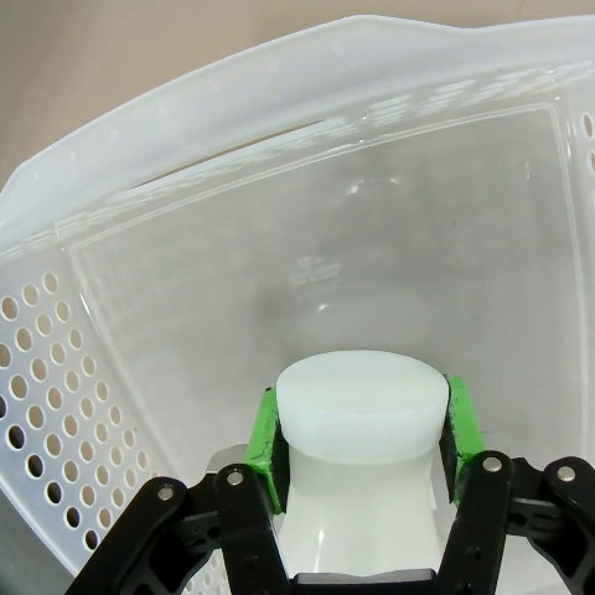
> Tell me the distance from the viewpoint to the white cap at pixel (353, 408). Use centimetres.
13.0 cm
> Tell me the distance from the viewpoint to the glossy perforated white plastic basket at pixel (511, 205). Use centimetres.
14.2 cm
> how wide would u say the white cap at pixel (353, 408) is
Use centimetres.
5.1 cm
